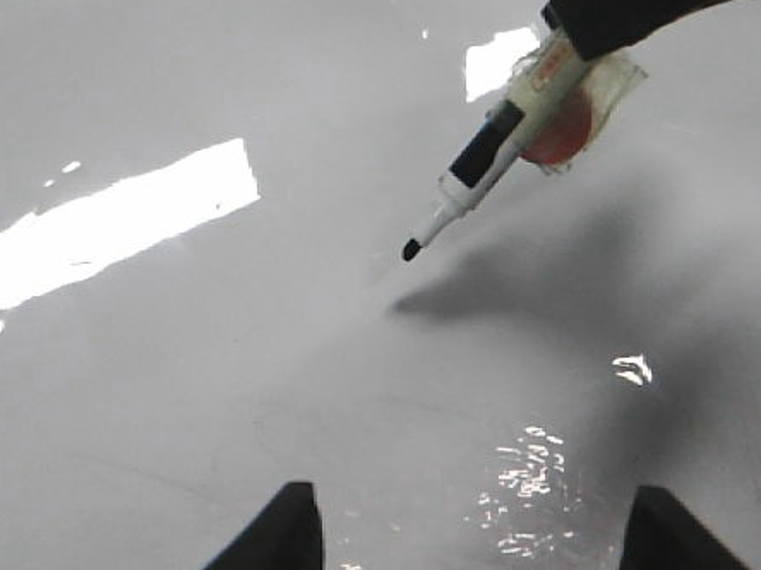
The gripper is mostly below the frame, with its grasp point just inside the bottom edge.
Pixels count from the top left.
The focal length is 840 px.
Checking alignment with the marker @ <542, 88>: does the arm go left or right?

Right, I think.

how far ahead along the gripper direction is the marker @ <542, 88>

161 millimeters in the pointing direction.

